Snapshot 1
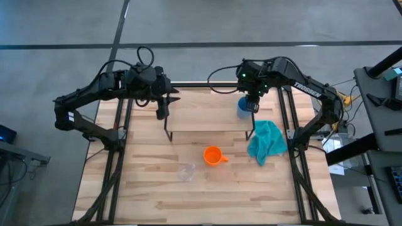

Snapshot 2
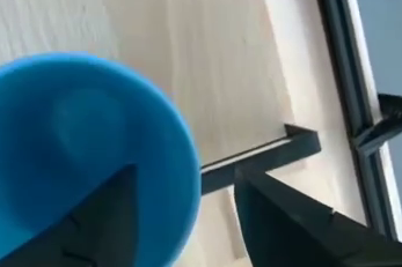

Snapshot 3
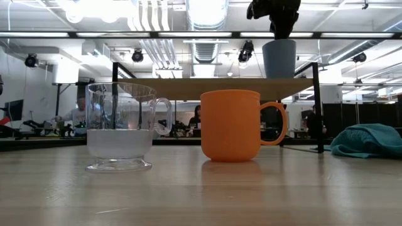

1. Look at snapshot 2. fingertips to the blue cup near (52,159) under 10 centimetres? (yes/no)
yes
